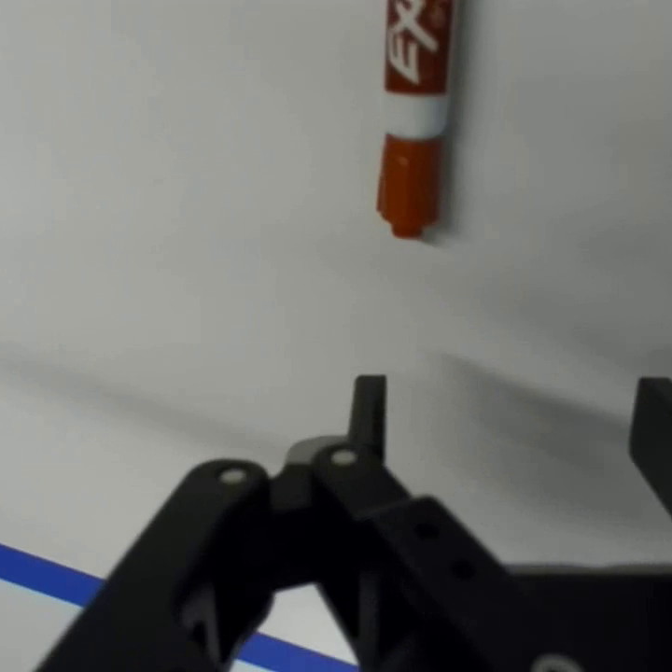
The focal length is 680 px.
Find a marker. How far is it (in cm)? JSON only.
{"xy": [419, 29], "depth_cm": 16.0}
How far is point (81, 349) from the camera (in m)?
0.238
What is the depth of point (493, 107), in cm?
17.9
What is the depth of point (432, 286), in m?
0.207
